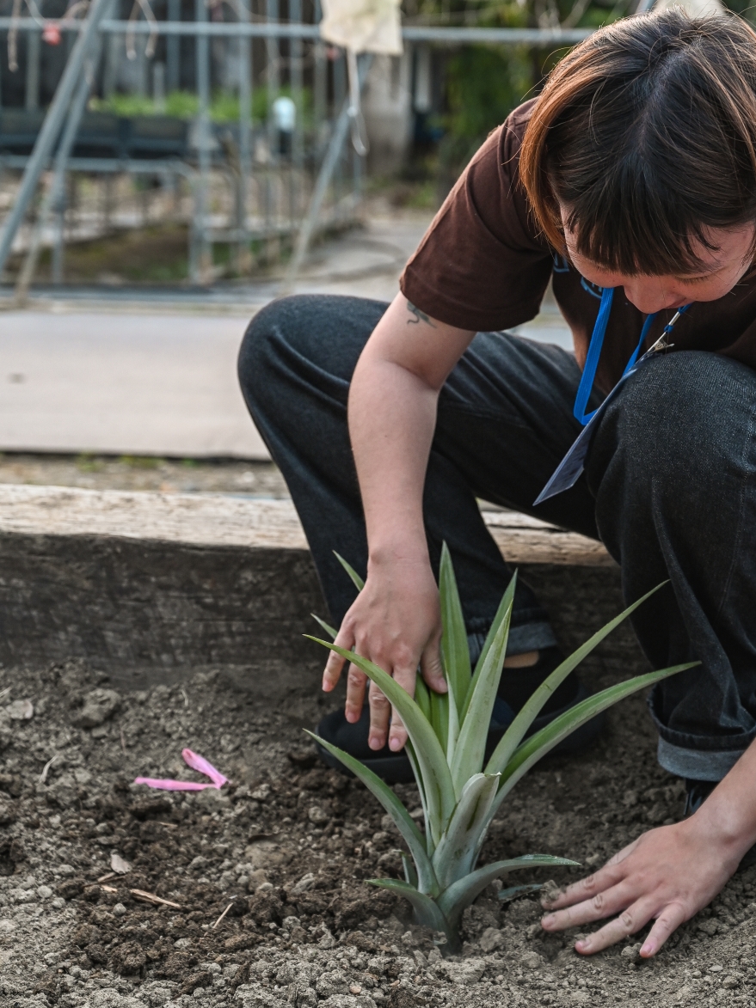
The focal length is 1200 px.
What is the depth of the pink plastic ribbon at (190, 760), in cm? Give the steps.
Endpoints: (134, 779), (226, 782)
Actual size ≈ 11.3 cm
Apparent size = √((226 − 134)² + (782 − 779)²) = 92 px
Distance from the camera = focal length × actual size ÷ apparent size = 1200 × 11.3 ÷ 92 = 147.4 cm
